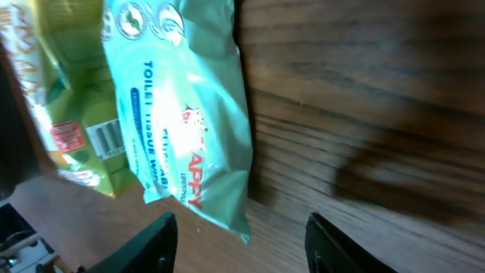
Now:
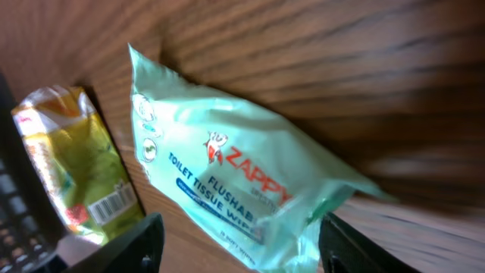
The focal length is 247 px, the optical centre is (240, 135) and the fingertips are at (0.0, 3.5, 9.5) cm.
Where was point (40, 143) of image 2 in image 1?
[16, 6]
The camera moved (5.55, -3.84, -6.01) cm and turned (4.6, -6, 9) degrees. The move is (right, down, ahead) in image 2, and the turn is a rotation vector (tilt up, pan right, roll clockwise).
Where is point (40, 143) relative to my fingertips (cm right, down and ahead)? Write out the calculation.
Match in image 1: (16, 6)
Lens distortion: small
Without the rotation = (16, 6) rotated by (-4.6, 6, -9) degrees = (51, 70)
Disparity in y = 70 - 143 = -73 px
Pixels from centre = 70 - 135 = -65 px
Depth = (focal length * move down - pixels from centre * move ahead) / disparity = (247 * (-3.84) - (-65) * (-6.01)) / (-73) = (-948.48 - 390.65) / (-73) = -1339.13 / (-73) = 18.3 cm
Right of the camera ~ -15.0 cm
Down from the camera ~ 0.6 cm
Offset = (right, down, depth) - fingertips = (-15.0, 0.6, 18.3) - (0.0, 3.5, 9.5) = (-15.0, -2.9, 8.8) cm
Between the fingers? no
